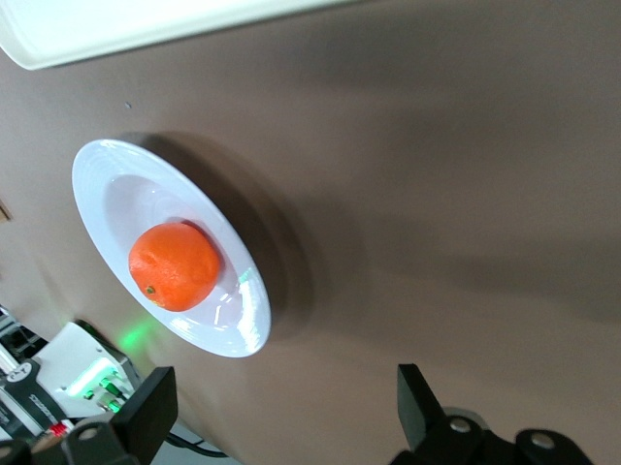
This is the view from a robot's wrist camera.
Question: In this wrist-cam shot, is the plate at (128, 191) on the left or the right side of the fingers?
Answer: Left

Question: Is the plate at (128, 191) beyond where the jaws end up after a 0.07m advance along their pointing direction? Reply YES or NO.
Answer: YES

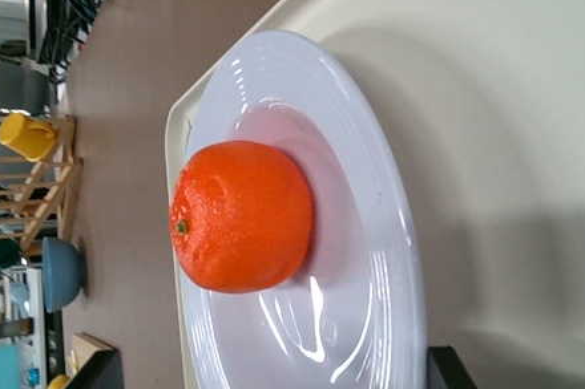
Question: In this wrist-cam shot, is the plate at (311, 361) on the left or the right side of the fingers?
Answer: Right

Question: Is the plate beyond where the jaws end up after a 0.2m advance along their pointing direction? Reply YES or NO.
Answer: NO

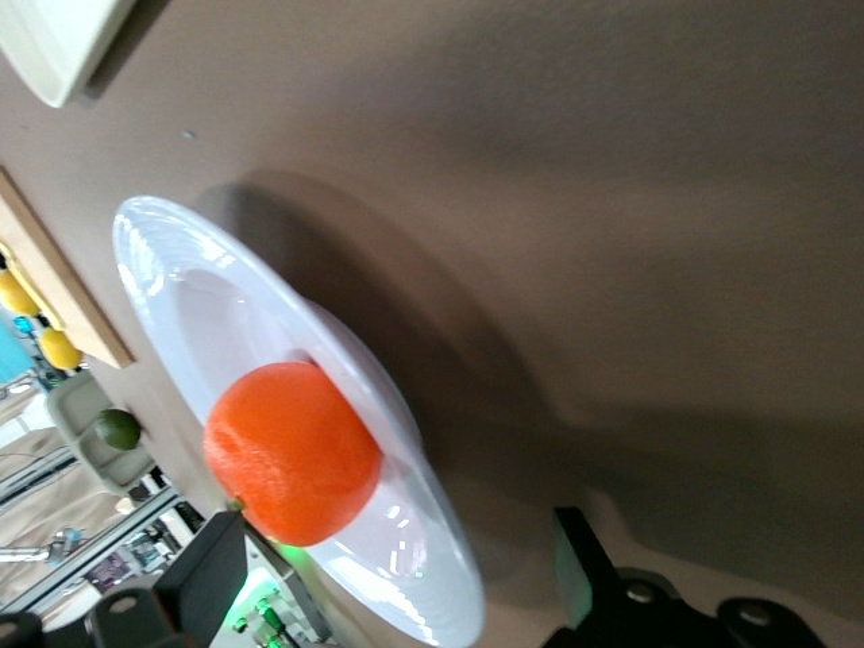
Question: In this wrist-cam shot, is the plate at (203, 293) on the left or the right side of the fingers?
Answer: Left

Question: Is the plate at (203, 293) beyond where the jaws end up after a 0.03m advance along their pointing direction? Reply YES or NO.
Answer: YES

